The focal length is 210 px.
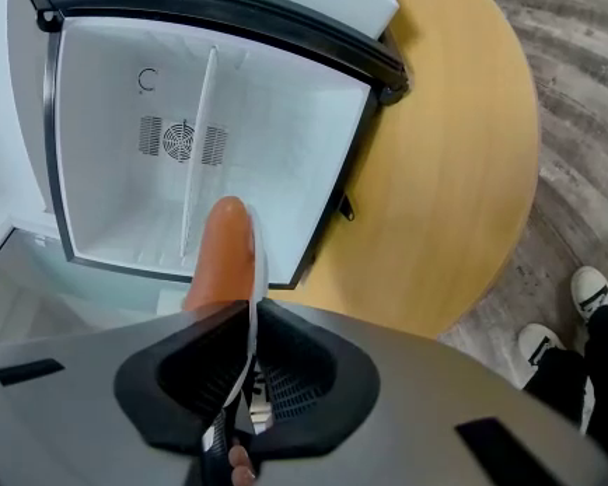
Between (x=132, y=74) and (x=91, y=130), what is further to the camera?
(x=132, y=74)

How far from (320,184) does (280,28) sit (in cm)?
23.3

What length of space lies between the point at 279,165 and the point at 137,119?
34.0cm

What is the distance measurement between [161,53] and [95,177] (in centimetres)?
25.6

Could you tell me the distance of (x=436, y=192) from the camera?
226mm

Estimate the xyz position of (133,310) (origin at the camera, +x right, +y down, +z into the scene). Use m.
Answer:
(-1.436, 0.675, 1.503)

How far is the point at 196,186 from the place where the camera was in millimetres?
447

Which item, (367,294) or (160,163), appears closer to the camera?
(367,294)

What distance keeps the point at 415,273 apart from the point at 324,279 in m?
0.188

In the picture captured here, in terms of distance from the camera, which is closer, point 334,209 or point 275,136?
point 334,209

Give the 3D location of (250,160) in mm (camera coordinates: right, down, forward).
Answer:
(-121, -188, 448)

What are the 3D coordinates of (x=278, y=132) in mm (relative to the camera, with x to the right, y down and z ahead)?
(-51, -244, 425)

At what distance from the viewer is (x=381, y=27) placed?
16.9cm

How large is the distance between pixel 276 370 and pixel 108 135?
435 millimetres

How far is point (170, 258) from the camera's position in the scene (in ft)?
1.122

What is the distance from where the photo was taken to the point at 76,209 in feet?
0.698

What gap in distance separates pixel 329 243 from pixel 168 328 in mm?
346

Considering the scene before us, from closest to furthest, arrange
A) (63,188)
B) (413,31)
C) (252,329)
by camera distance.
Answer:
(252,329), (63,188), (413,31)

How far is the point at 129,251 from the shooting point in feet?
1.003

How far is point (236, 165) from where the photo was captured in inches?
17.57

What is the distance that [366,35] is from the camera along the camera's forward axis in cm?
17.3

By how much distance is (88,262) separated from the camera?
0.261m

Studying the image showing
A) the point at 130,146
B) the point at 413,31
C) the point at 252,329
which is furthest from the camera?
the point at 130,146
